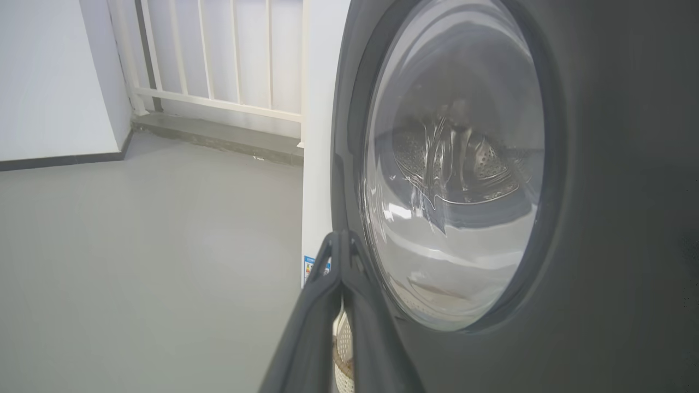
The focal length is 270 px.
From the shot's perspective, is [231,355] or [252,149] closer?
[231,355]

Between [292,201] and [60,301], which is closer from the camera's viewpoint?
[60,301]

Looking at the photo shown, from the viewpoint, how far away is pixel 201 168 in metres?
1.178

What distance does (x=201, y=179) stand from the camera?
1.086 meters

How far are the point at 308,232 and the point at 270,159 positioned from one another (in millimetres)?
820

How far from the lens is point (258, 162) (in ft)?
4.203

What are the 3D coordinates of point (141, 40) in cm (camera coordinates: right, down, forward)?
(-100.7, -74.0, 125.5)

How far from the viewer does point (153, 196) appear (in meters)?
0.952

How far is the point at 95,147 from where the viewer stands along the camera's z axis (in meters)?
1.080

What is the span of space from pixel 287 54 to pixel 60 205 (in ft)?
3.242

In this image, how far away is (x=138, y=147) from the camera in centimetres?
130.3

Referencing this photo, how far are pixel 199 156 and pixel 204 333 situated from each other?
3.139 ft

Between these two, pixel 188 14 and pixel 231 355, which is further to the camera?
pixel 188 14

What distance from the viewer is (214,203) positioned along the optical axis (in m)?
0.953

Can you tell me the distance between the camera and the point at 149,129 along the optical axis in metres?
1.397

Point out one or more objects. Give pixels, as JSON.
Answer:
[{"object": "door", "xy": [601, 218]}]

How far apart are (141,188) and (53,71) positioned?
0.538 meters

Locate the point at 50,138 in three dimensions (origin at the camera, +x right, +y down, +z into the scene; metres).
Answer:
(-1.184, -0.215, 1.008)
